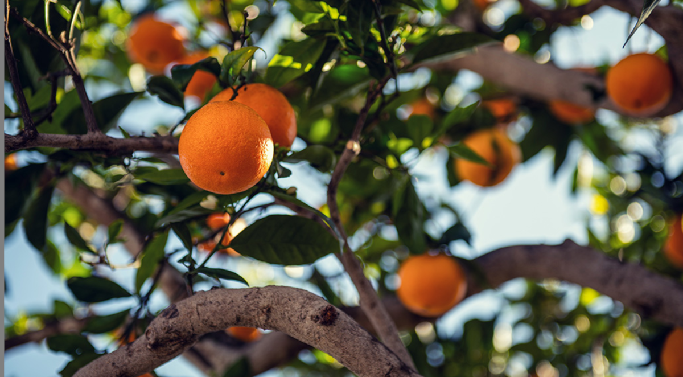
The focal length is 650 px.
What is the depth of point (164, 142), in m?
0.55
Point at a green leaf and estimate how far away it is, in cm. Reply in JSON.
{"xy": [284, 240], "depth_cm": 55.8}
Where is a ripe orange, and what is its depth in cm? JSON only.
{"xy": [225, 147], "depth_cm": 45.5}
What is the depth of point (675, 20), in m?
0.72
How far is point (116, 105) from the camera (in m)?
0.64
